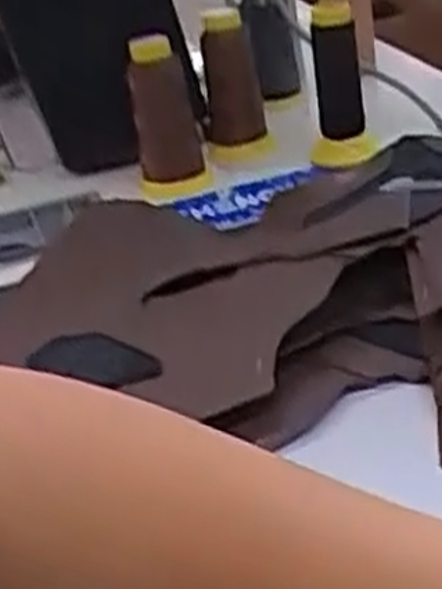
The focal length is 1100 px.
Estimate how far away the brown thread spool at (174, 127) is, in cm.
87.6
